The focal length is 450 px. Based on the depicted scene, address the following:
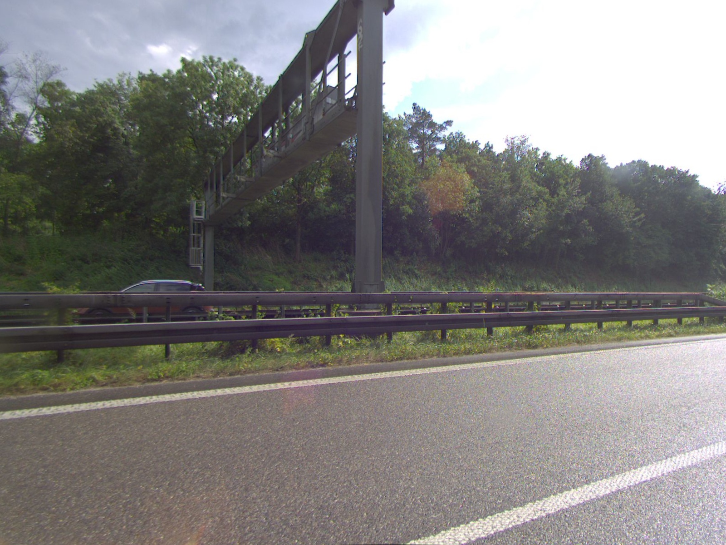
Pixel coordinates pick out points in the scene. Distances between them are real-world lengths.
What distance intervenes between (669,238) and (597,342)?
64.4m

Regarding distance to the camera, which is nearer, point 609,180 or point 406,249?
point 406,249

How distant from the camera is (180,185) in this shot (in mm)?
29766

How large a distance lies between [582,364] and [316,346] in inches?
175

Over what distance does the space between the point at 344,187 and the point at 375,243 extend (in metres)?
33.7

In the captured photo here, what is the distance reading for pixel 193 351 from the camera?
7263 mm

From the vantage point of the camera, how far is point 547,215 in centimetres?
5421

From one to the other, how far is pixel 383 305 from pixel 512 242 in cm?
4501

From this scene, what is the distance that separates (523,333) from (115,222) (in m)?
32.2

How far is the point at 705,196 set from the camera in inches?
2459

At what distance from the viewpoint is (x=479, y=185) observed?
51.6m

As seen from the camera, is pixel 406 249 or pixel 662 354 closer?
pixel 662 354

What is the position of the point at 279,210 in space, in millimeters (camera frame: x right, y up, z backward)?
(-7083, 5017, -38703)

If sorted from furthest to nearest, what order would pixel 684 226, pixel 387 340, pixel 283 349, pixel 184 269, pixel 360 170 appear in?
1. pixel 684 226
2. pixel 184 269
3. pixel 360 170
4. pixel 387 340
5. pixel 283 349

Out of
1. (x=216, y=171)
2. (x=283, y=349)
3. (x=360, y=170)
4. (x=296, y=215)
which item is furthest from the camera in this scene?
(x=296, y=215)

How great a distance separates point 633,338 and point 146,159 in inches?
1378

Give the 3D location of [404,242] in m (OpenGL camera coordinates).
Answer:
(4.27, 2.98, -45.63)

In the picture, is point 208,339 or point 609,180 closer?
point 208,339

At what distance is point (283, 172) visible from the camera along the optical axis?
16.1m

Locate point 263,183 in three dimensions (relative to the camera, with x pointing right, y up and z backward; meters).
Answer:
(-3.96, 3.43, -18.31)

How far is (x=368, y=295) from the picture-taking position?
8.49 meters

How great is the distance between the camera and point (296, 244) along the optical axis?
37.5 m

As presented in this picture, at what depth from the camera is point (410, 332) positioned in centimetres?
935
